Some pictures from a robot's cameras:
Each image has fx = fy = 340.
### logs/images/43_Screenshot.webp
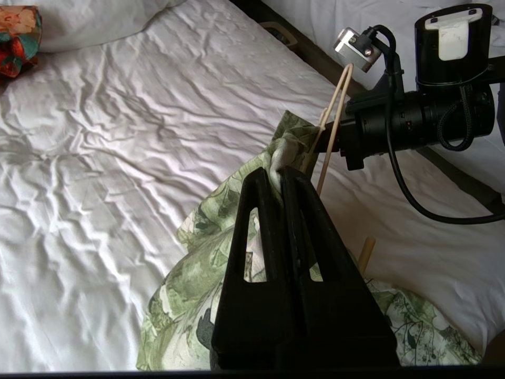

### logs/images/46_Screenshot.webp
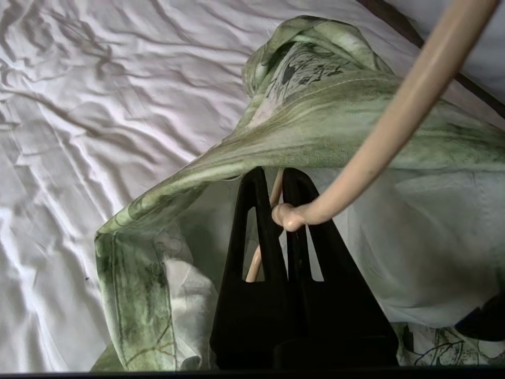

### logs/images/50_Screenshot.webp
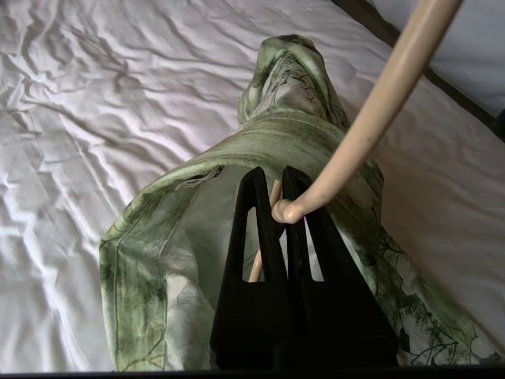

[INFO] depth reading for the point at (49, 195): 43.1 cm
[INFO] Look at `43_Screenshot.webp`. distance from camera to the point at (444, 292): 54.6 cm
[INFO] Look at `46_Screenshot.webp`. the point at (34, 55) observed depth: 52.3 cm
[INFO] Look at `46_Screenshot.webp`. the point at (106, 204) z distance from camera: 39.9 cm
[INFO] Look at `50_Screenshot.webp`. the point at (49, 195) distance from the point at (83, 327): 18.0 cm
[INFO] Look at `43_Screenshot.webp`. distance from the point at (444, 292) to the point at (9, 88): 95.0 cm
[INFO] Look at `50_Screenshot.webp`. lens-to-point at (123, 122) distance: 50.4 cm
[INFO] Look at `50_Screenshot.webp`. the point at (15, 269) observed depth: 38.1 cm
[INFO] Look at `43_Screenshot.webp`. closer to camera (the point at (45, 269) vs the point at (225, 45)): the point at (45, 269)
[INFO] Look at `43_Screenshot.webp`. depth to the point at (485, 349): 52.5 cm
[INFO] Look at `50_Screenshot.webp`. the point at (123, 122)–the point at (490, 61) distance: 100.9 cm
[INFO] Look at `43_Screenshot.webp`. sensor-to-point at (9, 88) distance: 73.7 cm
